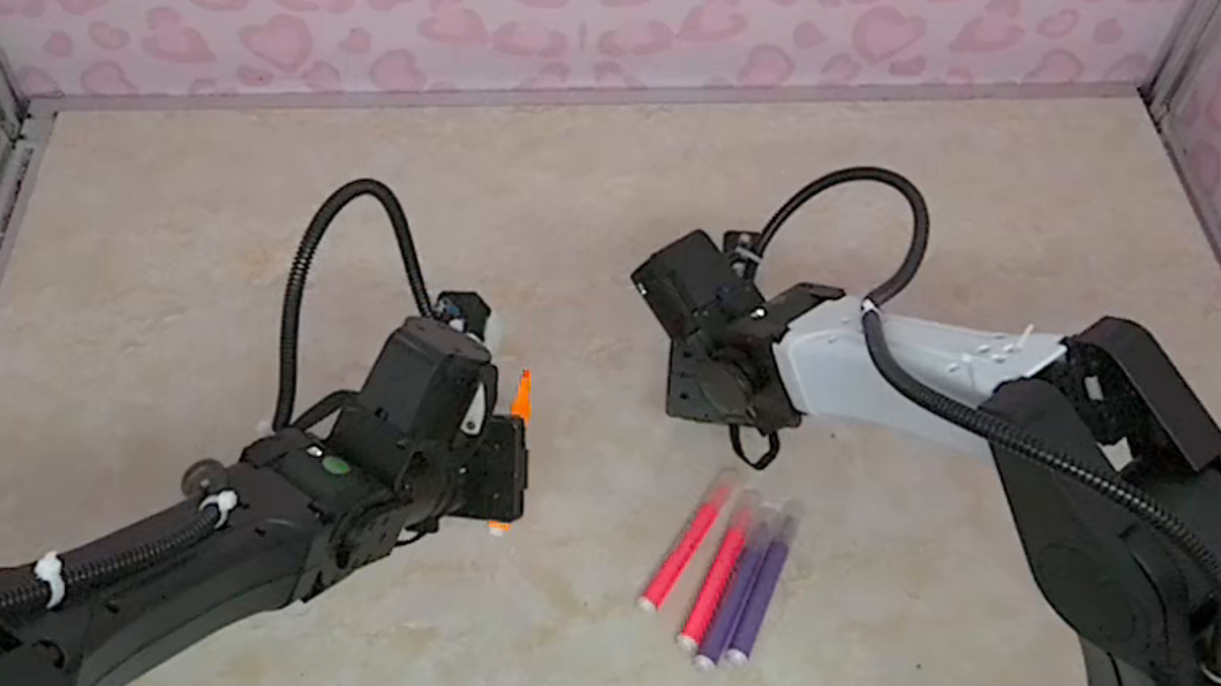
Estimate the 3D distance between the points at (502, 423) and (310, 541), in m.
0.211
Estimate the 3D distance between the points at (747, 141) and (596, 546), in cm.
45.7
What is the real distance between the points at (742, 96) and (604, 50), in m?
0.153
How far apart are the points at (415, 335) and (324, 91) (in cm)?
61.7
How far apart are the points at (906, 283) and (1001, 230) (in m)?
0.443
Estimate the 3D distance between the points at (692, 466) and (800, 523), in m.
0.094
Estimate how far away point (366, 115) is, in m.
1.230
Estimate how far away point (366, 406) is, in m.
0.688
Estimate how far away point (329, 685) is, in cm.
86.4
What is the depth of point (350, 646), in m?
0.883
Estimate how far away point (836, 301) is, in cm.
73.3
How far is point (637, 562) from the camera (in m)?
0.922
